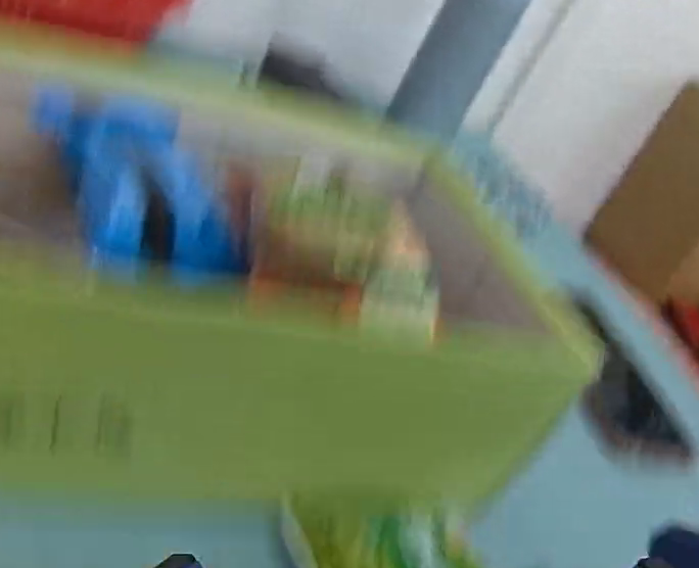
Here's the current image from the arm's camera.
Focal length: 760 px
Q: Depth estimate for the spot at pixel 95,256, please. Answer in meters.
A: About 0.248 m
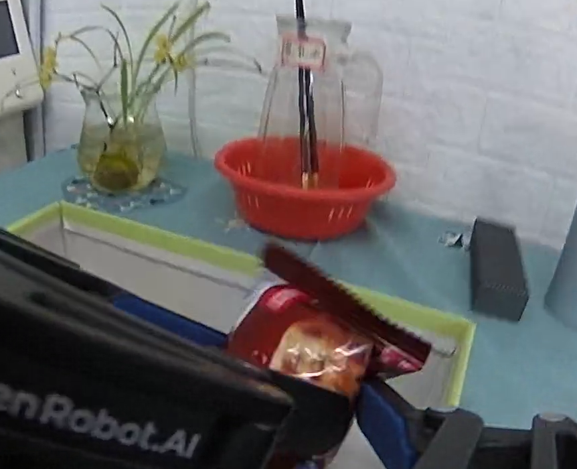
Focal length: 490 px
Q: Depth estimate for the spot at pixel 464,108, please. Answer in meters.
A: About 0.531 m
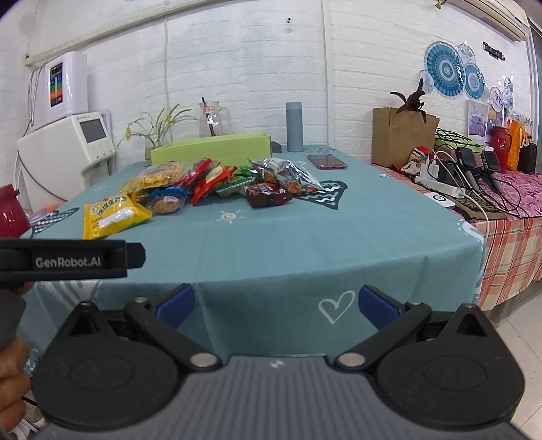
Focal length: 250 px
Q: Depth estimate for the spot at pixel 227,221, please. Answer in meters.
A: About 0.357 m
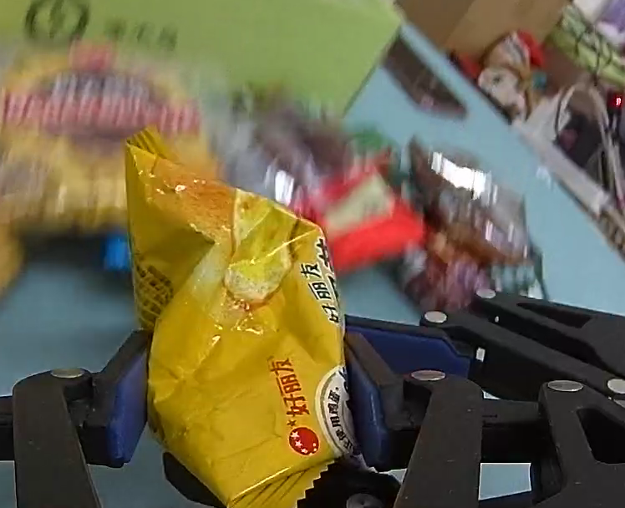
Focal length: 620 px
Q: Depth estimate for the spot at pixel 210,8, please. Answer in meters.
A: About 0.335 m
